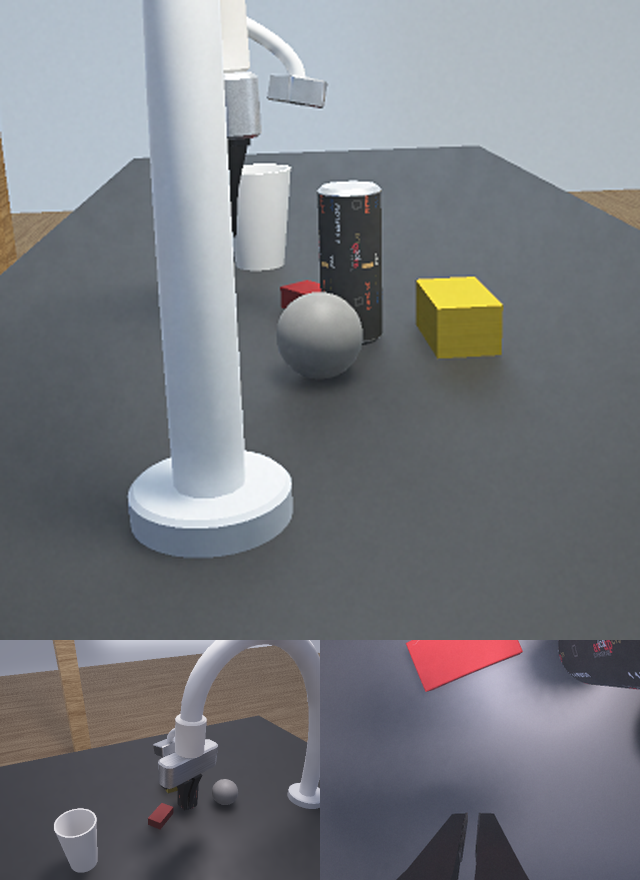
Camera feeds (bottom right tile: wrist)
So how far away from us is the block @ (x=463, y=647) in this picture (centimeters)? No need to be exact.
16 cm

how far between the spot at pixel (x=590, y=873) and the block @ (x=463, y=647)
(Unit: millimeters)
224 mm

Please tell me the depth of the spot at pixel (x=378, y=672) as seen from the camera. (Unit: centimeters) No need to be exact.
19 cm

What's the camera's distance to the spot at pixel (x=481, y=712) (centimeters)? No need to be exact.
19 cm

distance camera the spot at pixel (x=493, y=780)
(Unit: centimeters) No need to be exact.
21 cm

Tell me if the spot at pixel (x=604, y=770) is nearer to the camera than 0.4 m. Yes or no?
yes

